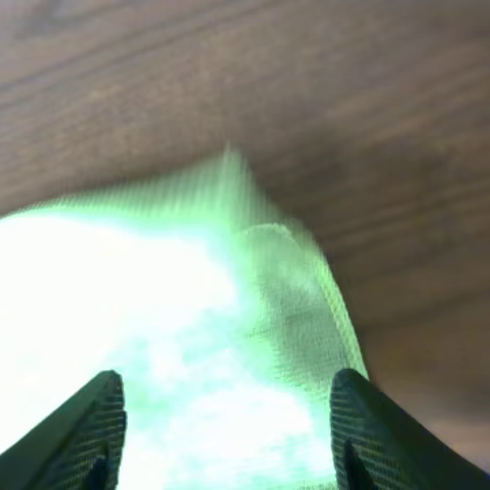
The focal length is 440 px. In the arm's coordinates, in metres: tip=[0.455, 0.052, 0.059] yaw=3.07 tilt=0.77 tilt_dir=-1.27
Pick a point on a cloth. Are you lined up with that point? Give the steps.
Cloth: pixel (151, 279)
Going straight down, the gripper lands at: (280, 392)
Error right in the picture ≈ -0.050 m
Error up in the picture ≈ 0.041 m
Picture right, in the arm's axes = (cos(yaw), sin(yaw)) = (cos(3.07), sin(3.07)) = (-0.997, 0.072)
Picture up, in the arm's axes = (-sin(yaw), cos(yaw)) = (-0.072, -0.997)
Move = error right * picture right + error up * picture up = -0.050 * (-0.997, 0.072) + 0.041 * (-0.072, -0.997) = (0.047, -0.044) m
Goal = tip + move = (0.455, 0.052) + (0.047, -0.044) = (0.502, 0.008) m
Length of the move = sqrt(0.047^2 + (-0.044)^2) = 0.064 m
Lined up (within 0.02 m)? 0.064 >= 0.02, so no
